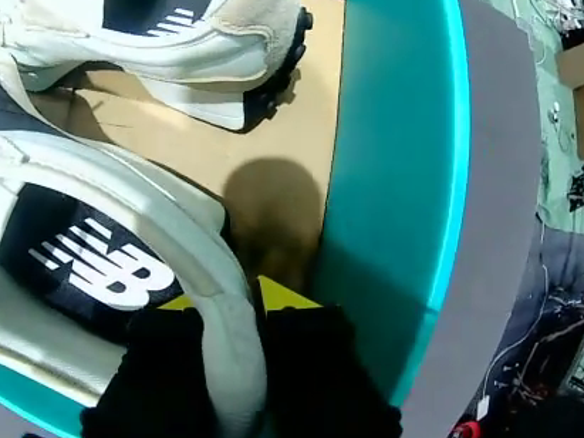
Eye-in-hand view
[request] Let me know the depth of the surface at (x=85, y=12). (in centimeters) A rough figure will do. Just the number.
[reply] 8
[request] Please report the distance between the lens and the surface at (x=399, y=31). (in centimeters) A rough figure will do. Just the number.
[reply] 11
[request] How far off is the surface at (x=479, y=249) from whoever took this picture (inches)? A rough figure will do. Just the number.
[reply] 10
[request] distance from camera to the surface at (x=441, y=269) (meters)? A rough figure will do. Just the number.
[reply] 0.09
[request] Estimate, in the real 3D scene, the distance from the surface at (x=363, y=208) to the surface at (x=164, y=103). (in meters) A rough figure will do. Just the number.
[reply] 0.15
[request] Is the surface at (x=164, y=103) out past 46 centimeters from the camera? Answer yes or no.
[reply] No
